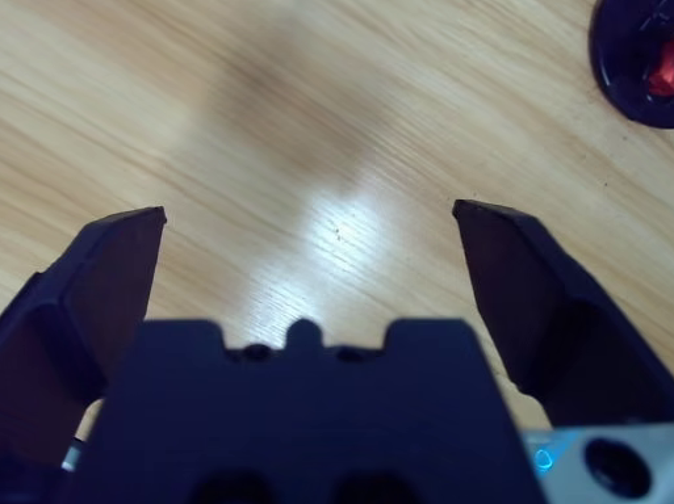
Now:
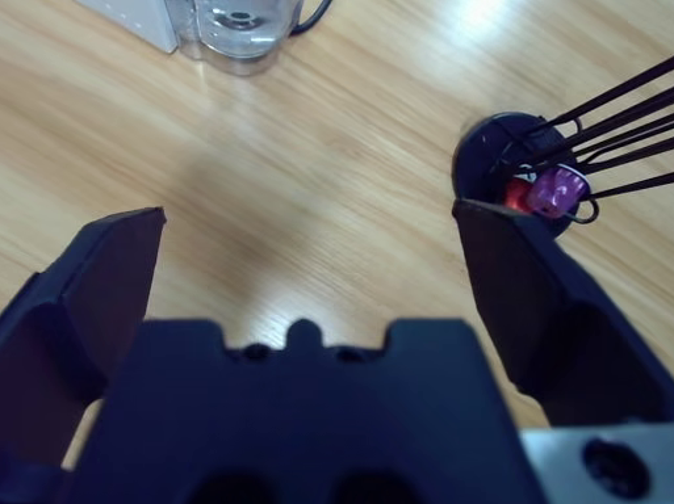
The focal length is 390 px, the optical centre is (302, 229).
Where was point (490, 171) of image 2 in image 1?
[641, 28]
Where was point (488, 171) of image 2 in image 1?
[640, 27]
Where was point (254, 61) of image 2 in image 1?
out of view
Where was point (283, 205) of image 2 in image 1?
[369, 73]
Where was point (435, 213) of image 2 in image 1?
[561, 83]
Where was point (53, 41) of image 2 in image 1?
out of view
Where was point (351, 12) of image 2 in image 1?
out of view
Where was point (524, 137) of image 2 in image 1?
out of view
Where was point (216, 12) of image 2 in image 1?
out of view
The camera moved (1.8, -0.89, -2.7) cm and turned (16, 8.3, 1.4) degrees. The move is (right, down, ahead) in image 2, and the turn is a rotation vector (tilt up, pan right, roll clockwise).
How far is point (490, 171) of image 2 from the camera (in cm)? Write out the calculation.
Match in image 1: (641, 28)
Lens distortion: too large to triangulate
Depth by eye ~ 30.8 cm
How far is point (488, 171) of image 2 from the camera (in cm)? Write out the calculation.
Match in image 1: (640, 27)
Lens distortion: too large to triangulate
Depth by eye ~ 30.8 cm
